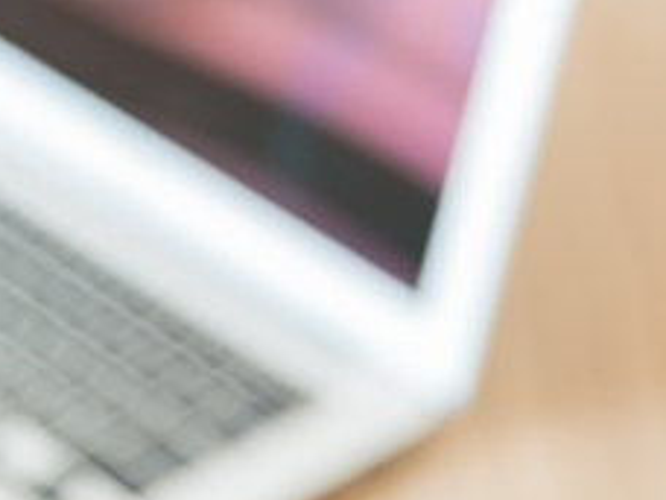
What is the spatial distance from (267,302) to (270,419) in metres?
0.08

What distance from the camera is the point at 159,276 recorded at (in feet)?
2.81

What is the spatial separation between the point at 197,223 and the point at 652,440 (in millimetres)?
226

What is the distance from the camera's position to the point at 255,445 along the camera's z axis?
0.78 metres

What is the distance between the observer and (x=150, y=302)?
33.0 inches

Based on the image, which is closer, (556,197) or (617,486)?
(617,486)

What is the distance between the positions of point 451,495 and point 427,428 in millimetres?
33

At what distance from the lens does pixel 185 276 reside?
859 millimetres

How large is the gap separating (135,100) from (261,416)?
18 cm

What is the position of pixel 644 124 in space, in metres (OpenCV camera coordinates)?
(0.16, -0.07, 0.99)

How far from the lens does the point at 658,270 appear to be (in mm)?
907

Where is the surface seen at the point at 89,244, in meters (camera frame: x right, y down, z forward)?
(-0.11, 0.00, 0.87)

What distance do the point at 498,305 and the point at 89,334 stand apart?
0.19m

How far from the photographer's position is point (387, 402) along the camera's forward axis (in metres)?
0.81

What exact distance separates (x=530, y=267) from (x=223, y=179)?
0.16 m

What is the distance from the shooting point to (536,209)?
934 millimetres

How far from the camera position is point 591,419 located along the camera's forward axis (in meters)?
0.82

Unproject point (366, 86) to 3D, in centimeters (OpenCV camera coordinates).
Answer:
(1, -7, 81)

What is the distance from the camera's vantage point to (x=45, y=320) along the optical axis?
0.82 m
